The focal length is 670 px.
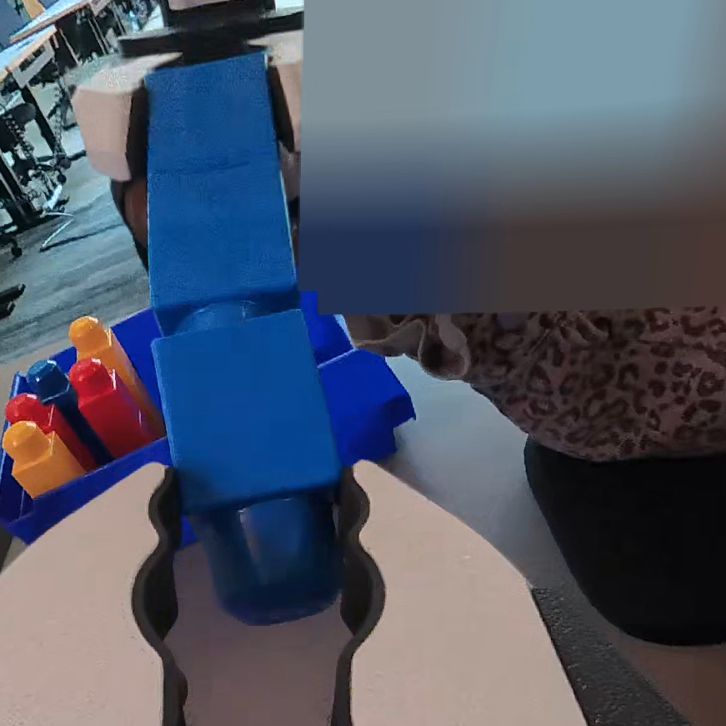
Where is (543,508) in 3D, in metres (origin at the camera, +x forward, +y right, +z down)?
(0.415, 0.106, 0.090)

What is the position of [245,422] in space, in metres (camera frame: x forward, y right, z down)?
(0.131, -0.024, 0.012)

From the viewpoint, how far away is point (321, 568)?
0.12 m

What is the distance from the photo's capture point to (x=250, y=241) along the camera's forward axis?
15.3 centimetres

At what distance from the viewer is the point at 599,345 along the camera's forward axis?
1.190 ft

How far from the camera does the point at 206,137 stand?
0.17 meters

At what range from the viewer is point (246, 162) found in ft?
0.54

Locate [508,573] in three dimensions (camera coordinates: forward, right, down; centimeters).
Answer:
(9.6, 2.0, 3.1)

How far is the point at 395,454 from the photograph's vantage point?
50.1 cm

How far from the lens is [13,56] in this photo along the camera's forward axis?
4072 mm

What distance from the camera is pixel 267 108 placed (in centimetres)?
17.5

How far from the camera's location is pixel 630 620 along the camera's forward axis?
13.23 inches
